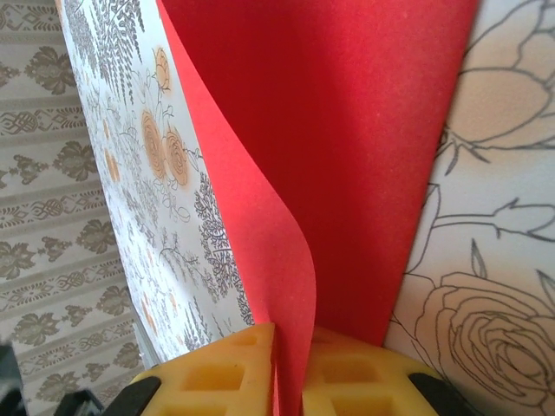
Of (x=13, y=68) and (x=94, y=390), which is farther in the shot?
(x=94, y=390)

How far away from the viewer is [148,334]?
492mm

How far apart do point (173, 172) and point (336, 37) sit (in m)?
0.130

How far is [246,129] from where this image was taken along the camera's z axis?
76mm

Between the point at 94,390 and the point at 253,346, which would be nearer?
the point at 253,346

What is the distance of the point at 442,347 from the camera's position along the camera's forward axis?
0.061 metres

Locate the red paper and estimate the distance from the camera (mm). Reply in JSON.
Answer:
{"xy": [347, 129], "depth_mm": 65}

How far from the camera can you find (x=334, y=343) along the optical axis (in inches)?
2.95

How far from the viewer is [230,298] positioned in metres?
0.151

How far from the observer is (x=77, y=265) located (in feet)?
2.012

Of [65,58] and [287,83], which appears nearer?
[287,83]

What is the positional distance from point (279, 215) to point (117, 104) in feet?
0.756

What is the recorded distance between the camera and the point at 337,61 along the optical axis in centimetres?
6.3

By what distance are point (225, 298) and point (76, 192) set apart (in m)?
0.541

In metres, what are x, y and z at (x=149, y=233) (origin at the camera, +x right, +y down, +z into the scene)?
(-0.107, 0.021, 0.277)

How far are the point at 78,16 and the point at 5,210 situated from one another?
385 mm

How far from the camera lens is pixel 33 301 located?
58.8 centimetres

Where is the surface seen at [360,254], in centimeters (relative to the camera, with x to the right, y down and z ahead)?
(1.7, 1.0, 7.0)
